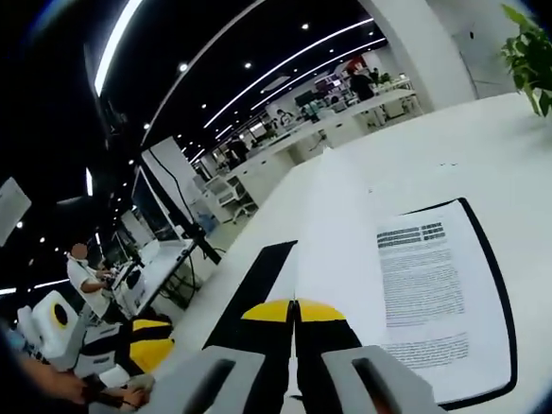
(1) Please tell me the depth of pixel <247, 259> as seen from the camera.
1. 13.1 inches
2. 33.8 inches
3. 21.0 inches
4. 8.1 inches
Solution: 3. 21.0 inches
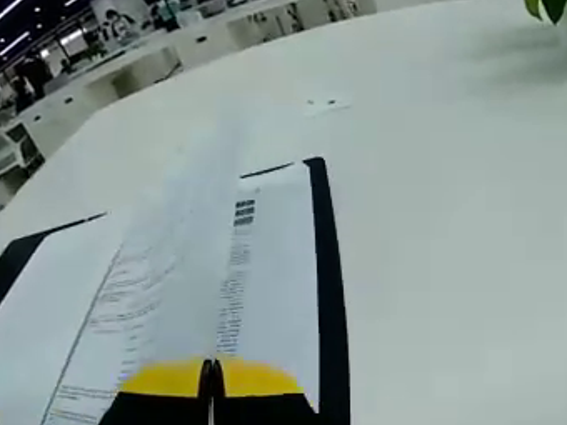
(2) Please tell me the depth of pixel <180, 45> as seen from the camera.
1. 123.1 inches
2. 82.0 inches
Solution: 2. 82.0 inches
